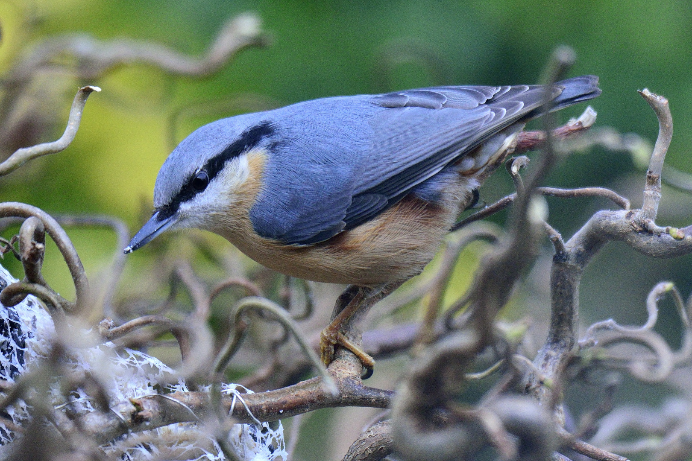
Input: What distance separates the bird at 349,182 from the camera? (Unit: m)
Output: In this image, the depth of the bird at 349,182 is roughly 0.231 meters.
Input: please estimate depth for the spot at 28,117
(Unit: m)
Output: The z-distance from the camera to the spot at 28,117 is 0.256 meters.
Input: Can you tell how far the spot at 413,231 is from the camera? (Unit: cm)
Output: The camera is separated from the spot at 413,231 by 23.4 centimeters.
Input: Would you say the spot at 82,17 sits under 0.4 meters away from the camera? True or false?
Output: true
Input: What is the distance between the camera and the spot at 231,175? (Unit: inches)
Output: From where the picture was taken, the spot at 231,175 is about 9.3 inches away.
